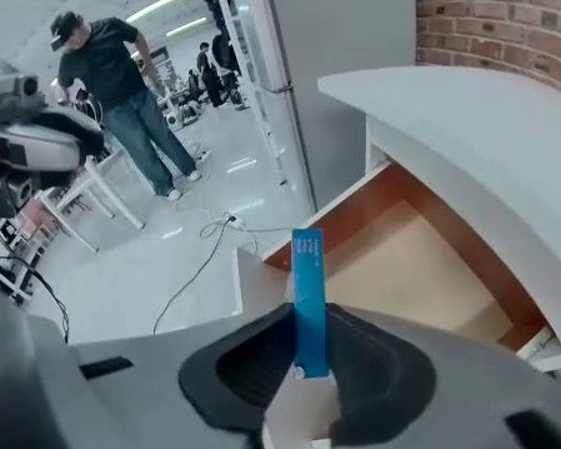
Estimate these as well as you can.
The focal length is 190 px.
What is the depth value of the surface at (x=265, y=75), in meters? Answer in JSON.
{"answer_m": 0.484}
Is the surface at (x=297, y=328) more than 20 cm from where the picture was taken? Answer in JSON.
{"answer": false}
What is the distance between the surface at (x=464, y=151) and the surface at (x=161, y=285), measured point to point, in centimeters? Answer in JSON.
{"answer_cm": 137.0}
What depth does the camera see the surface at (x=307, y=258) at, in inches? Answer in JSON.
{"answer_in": 4.5}
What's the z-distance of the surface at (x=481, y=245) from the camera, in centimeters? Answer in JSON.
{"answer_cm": 15.3}
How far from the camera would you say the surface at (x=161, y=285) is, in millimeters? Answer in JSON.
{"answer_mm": 1073}
